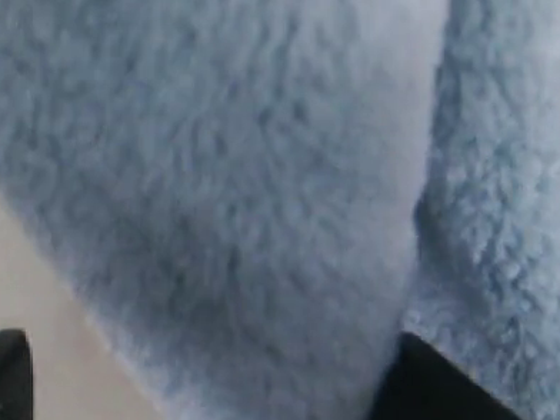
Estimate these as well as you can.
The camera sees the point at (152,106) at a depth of 9.7 cm.
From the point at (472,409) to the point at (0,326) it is 8.6 cm.
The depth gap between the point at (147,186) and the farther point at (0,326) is 3.2 cm.
